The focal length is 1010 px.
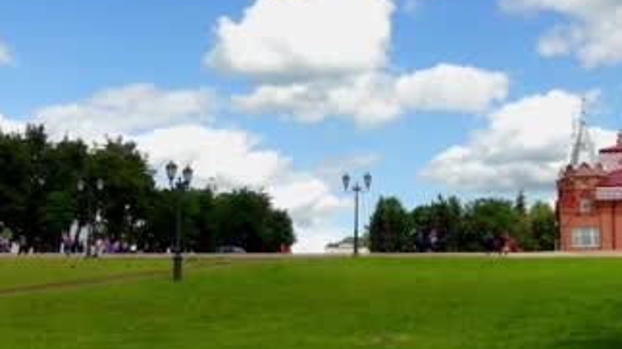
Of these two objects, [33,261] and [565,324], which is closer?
[565,324]

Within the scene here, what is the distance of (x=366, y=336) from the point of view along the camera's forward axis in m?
16.2

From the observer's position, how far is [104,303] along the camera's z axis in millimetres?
23914

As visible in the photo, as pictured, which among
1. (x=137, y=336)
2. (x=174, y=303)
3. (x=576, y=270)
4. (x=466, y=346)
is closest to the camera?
(x=466, y=346)

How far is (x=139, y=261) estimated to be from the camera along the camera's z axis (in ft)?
161

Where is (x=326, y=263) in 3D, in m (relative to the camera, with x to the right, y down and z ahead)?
(0.66, 3.73, 42.46)

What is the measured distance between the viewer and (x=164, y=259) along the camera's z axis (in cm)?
5112

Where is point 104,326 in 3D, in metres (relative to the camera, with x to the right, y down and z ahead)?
(-3.79, 2.80, 18.74)

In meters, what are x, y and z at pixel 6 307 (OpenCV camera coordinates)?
(-6.79, 2.97, 22.84)

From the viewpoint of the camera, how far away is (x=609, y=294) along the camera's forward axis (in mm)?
23589

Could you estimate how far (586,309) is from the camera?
64.1 feet

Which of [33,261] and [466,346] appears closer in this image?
[466,346]

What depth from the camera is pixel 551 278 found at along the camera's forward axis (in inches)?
1208

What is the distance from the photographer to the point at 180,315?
21071mm

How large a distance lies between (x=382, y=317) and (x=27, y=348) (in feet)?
22.5

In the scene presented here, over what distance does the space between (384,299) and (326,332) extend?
6918mm

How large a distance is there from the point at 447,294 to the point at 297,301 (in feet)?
13.3

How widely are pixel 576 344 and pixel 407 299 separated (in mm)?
9441

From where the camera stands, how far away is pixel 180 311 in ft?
72.1

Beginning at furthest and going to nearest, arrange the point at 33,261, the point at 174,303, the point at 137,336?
the point at 33,261 → the point at 174,303 → the point at 137,336

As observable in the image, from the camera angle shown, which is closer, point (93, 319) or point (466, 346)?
point (466, 346)

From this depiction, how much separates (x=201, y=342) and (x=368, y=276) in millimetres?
17893

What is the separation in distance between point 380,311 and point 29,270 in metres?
21.3
